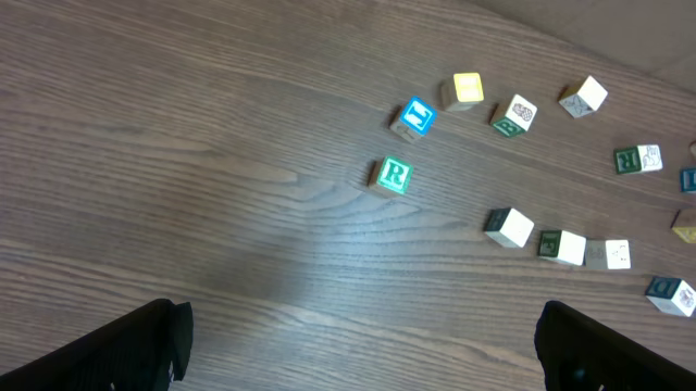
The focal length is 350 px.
Suppose the yellow cube at (462,87) stays put and the wooden cube at (583,97) gets nudged away from it. Seen from the camera, does the wooden cube at (583,97) slide right or left?
Right
If the camera turned toward the wooden cube at (583,97) and badly overshot, from which edge of the view would the wooden cube at (583,97) leave, right or left?
Left
Which of the green-edged cube at (393,172) or the wooden cube at (583,97) has the larger y coordinate if y increases upward in the image?
The wooden cube
If y counts upward from the bottom of the image, does min(y of the yellow cube at (462,87), y of the green-edged cube at (393,172)) equal the y of the yellow cube at (462,87)?
No
Would packing the blue-lettered cube at (411,124) away shrink the tally of items left of the gripper in the camera's view?
No
If a tag for the gripper must sit beside it facing away from the yellow cube at (462,87), should it go on the gripper's left or right side?
Left
